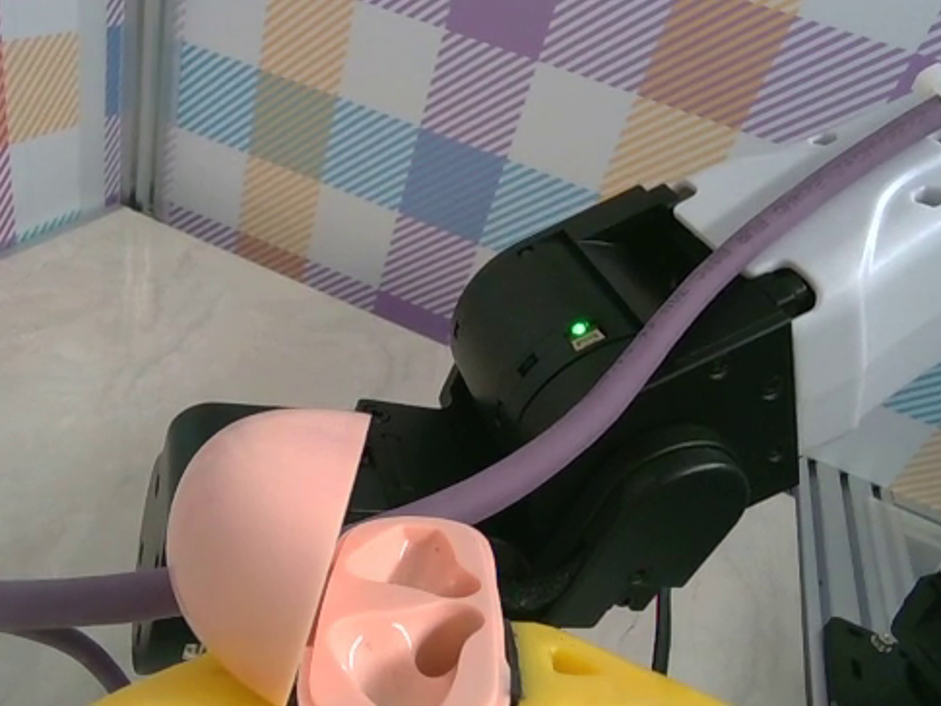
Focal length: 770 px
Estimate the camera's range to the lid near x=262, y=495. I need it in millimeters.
Approx. 71 millimetres.
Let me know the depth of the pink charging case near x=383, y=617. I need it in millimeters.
Approx. 79 millimetres.
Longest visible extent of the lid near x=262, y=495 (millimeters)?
Approx. 27 millimetres.
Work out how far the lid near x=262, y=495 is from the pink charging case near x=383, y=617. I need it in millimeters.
Approx. 19 millimetres.
